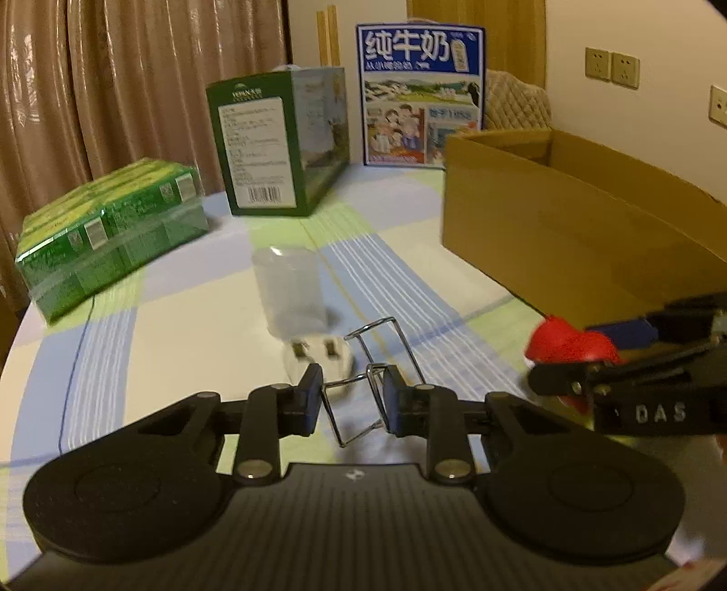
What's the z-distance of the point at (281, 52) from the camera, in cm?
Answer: Its depth is about 110.2 centimetres.
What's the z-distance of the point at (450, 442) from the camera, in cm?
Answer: Its depth is about 7.1 centimetres.
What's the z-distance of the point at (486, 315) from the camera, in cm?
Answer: Its depth is about 28.8 centimetres.
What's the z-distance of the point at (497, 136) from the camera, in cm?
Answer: Its depth is about 33.2 centimetres.
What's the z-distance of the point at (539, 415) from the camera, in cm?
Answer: Its depth is about 8.0 centimetres.
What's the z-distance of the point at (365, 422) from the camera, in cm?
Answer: Its depth is about 21.4 centimetres.
